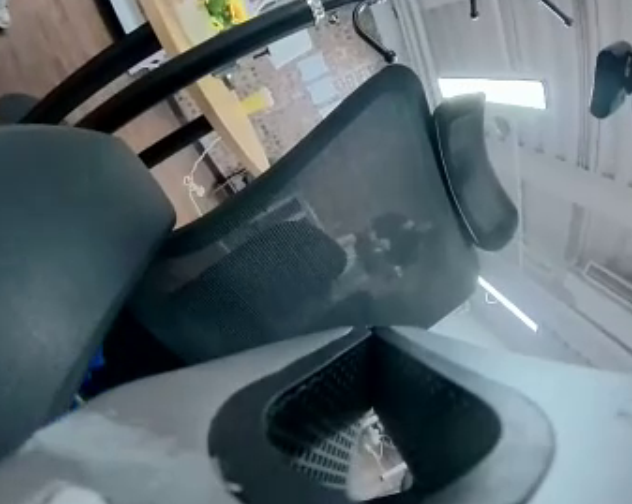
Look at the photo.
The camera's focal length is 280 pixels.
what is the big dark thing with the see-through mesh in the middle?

an office chair

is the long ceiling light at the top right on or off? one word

on

Which is more close to camera, the spot at pixel 449,165 or the spot at pixel 627,227?

Looking at the spot at pixel 449,165 and the spot at pixel 627,227, what sits nearer the lens is the spot at pixel 449,165.

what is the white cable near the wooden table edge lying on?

the brown floor

I'm checking: the backrest at 321,240 further than 0.3 meters from the camera? (Y/N)

Y

Identify the one closer to the camera: the spot at pixel 454,141 or the spot at pixel 518,250.

Weighing the spot at pixel 454,141 against the spot at pixel 518,250 for camera distance, the nearer is the spot at pixel 454,141.

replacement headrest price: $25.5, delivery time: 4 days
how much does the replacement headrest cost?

the replacement headrest costs $25.5.

